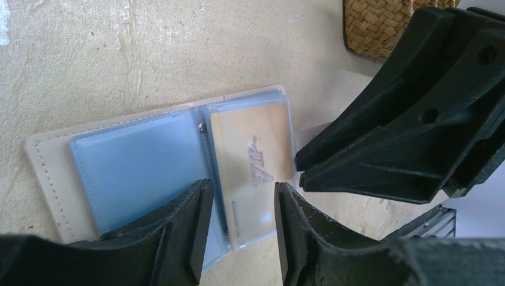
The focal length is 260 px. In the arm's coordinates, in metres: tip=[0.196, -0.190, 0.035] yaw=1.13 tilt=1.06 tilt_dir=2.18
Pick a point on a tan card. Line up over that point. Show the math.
Tan card: at (251, 134)
Spot straight below the gripper: (226, 183)
Gap right in the image ≈ 0.016 m
Gap up in the image ≈ 0.031 m
Image right, in the arm's axes = (cos(yaw), sin(yaw)) = (cos(1.13), sin(1.13)) = (0.427, 0.904)
Image up, in the arm's axes = (-sin(yaw), cos(yaw)) = (-0.904, 0.427)
Move = gap right × image right + gap up × image up = 0.016 × (0.427, 0.904) + 0.031 × (-0.904, 0.427) = (-0.021, 0.028) m
Target = tip + move = (0.196, -0.190) + (-0.021, 0.028) = (0.175, -0.162) m
Length of the move = √((-0.021)² + 0.028²) = 0.035 m
Lined up already (within 0.02 m)? 0.035 ≥ 0.02, so no
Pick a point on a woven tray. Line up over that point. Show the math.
Woven tray: at (376, 18)
Spot straight below the gripper: (226, 183)
Gap right in the image ≈ 0.145 m
Gap up in the image ≈ 0.145 m
Image right, in the arm's axes = (cos(yaw), sin(yaw)) = (cos(1.13), sin(1.13)) = (0.427, 0.904)
Image up, in the arm's axes = (-sin(yaw), cos(yaw)) = (-0.904, 0.427)
Move = gap right × image right + gap up × image up = 0.145 × (0.427, 0.904) + 0.145 × (-0.904, 0.427) = (-0.069, 0.193) m
Target = tip + move = (0.196, -0.190) + (-0.069, 0.193) = (0.127, 0.003) m
Length of the move = √((-0.069)² + 0.193²) = 0.205 m
Lined up already (within 0.02 m)? 0.205 ≥ 0.02, so no
